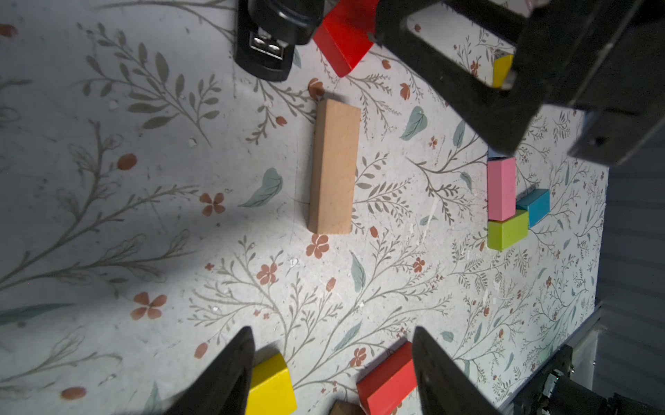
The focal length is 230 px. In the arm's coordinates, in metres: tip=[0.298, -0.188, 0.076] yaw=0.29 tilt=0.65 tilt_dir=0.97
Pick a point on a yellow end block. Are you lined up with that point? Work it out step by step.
Yellow end block: at (271, 398)
Spot straight below the gripper: (284, 286)
Gap right in the image ~ -0.012 m
Gap up in the image ~ -0.056 m
Image right, in the arm's axes = (cos(yaw), sin(yaw)) = (cos(0.29), sin(0.29)) = (0.958, 0.286)
Image up, in the arm's axes = (-sin(yaw), cos(yaw)) = (-0.286, 0.958)
Move = gap right * image right + gap up * image up = -0.012 * (0.958, 0.286) + (-0.056) * (-0.286, 0.958) = (0.005, -0.057) m
New position = tip + move = (0.298, -0.188) + (0.005, -0.057) = (0.303, -0.245) m
Distance to move = sqrt(0.005**2 + (-0.057)**2) = 0.057 m
Lined up (within 0.02 m)? 0.057 >= 0.02, so no
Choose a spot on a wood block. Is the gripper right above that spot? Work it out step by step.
Wood block: at (338, 117)
Spot straight below the gripper: (284, 286)
Gap right in the image ~ 0.029 m
Gap up in the image ~ 0.097 m
Image right, in the arm's axes = (cos(yaw), sin(yaw)) = (cos(0.29), sin(0.29)) = (0.958, 0.286)
Image up, in the arm's axes = (-sin(yaw), cos(yaw)) = (-0.286, 0.958)
Move = gap right * image right + gap up * image up = 0.029 * (0.958, 0.286) + 0.097 * (-0.286, 0.958) = (0.000, 0.101) m
New position = tip + move = (0.298, -0.188) + (0.000, 0.101) = (0.298, -0.087) m
Distance to move = sqrt(0.000**2 + 0.101**2) = 0.101 m
Lined up (within 0.02 m)? 0.101 >= 0.02, so no
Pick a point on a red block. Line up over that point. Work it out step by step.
Red block: at (384, 388)
Spot straight below the gripper: (284, 286)
Gap right in the image ~ 0.076 m
Gap up in the image ~ -0.088 m
Image right, in the arm's axes = (cos(yaw), sin(yaw)) = (cos(0.29), sin(0.29)) = (0.958, 0.286)
Image up, in the arm's axes = (-sin(yaw), cos(yaw)) = (-0.286, 0.958)
Move = gap right * image right + gap up * image up = 0.076 * (0.958, 0.286) + (-0.088) * (-0.286, 0.958) = (0.098, -0.063) m
New position = tip + move = (0.298, -0.188) + (0.098, -0.063) = (0.396, -0.251) m
Distance to move = sqrt(0.098**2 + (-0.063)**2) = 0.117 m
Lined up before the move (within 0.02 m)? 0.117 >= 0.02, so no
